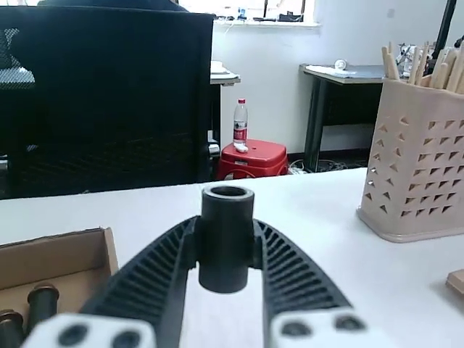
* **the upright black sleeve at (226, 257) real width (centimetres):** 2.0
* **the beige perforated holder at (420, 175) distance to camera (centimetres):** 30.0
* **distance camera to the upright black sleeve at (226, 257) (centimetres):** 12.0
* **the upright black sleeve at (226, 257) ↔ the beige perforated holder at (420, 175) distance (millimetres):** 250
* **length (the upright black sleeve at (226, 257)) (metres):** 0.040
